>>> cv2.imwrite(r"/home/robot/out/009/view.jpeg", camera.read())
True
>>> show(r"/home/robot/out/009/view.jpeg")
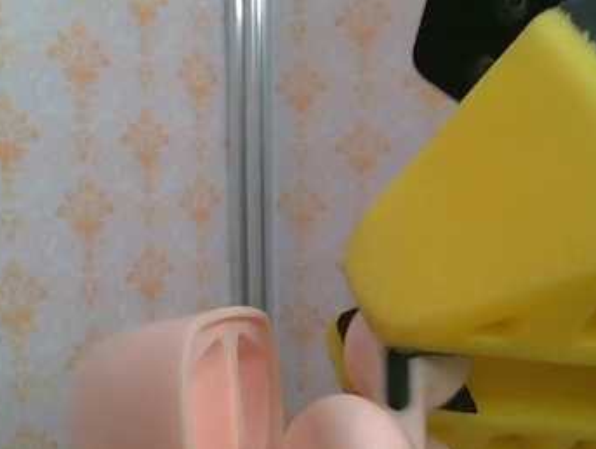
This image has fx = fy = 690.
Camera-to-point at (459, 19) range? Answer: 161mm
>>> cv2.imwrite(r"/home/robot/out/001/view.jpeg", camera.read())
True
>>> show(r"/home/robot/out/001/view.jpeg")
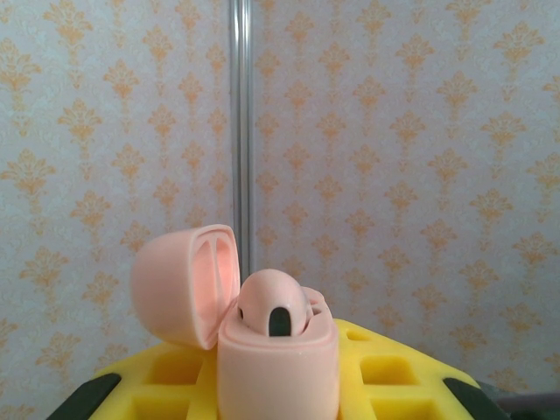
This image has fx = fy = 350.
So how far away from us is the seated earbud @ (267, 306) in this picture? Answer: 58mm
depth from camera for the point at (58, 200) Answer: 449mm
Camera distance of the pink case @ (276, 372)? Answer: 51mm
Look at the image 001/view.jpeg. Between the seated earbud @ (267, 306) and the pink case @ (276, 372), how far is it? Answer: 11mm
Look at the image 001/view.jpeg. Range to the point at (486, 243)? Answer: 572mm
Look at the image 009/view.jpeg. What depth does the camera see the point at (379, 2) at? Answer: 669mm
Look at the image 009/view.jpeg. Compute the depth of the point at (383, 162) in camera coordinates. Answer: 677mm
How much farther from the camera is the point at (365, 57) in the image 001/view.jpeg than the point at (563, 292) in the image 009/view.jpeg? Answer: 542mm
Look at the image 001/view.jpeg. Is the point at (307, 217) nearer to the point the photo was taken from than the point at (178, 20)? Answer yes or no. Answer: no
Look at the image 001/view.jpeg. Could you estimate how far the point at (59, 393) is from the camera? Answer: 483mm
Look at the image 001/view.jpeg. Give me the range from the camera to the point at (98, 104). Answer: 478mm
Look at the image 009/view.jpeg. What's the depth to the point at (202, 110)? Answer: 691mm
